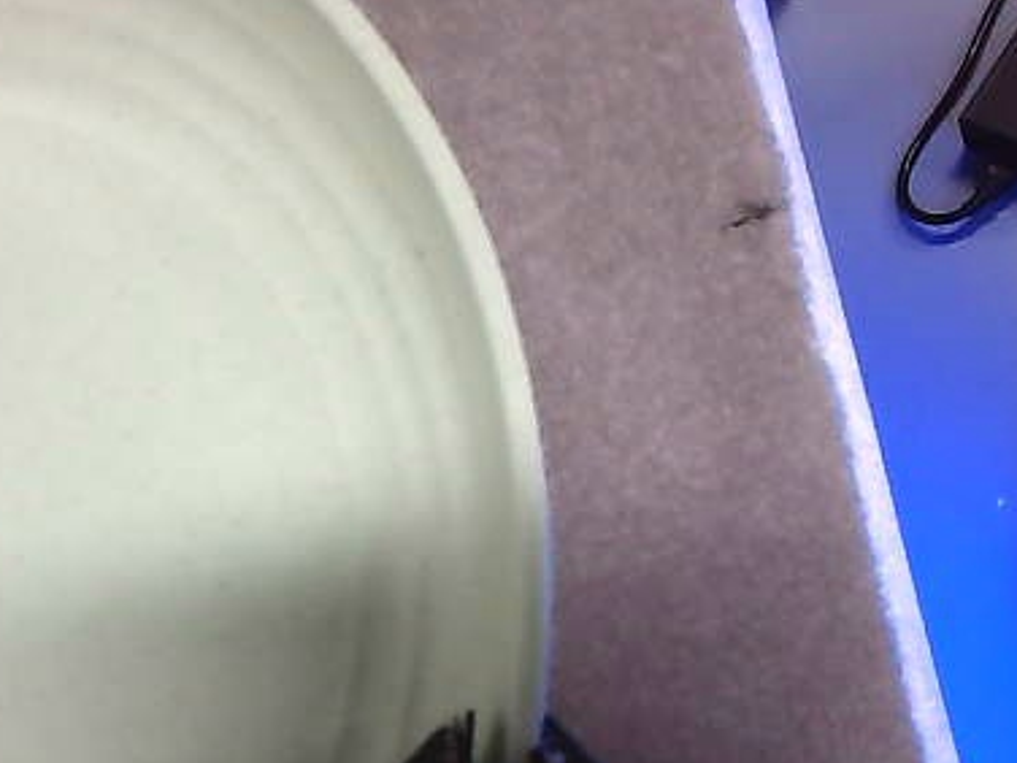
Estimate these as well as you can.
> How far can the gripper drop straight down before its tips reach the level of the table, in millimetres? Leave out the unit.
99
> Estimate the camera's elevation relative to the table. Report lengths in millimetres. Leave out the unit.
222
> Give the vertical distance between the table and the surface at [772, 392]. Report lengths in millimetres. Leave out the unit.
0
